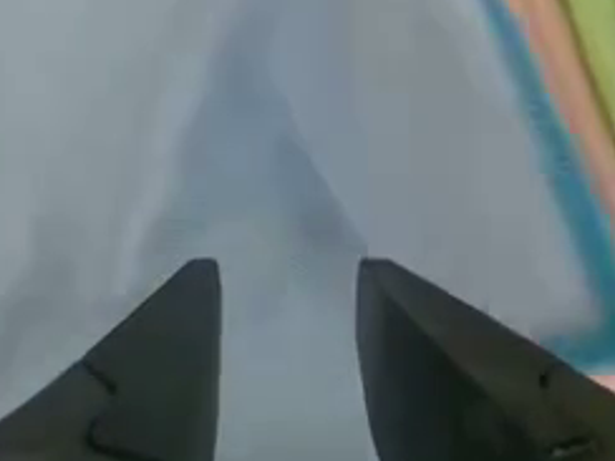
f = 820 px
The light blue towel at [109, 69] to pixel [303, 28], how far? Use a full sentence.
The real-world distance between the light blue towel at [109, 69] and pixel [303, 28] is approximately 0.051 metres.
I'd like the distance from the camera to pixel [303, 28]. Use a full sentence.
From where the picture was taken, pixel [303, 28] is about 0.208 metres away.
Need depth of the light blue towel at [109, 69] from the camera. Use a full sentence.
The light blue towel at [109, 69] appears at a camera distance of 0.204 metres.
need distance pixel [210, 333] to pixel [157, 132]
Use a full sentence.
The 3D distance between pixel [210, 333] and pixel [157, 132] comes to 0.130 metres.
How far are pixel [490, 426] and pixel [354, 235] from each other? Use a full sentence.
The estimated distance from pixel [354, 235] to pixel [490, 426] is 0.146 metres.
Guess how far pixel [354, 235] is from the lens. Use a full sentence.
The camera depth at pixel [354, 235] is 0.215 metres.
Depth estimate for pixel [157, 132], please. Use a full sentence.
From the viewpoint of this photo, pixel [157, 132] is 0.207 metres away.
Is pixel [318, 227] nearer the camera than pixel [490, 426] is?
no
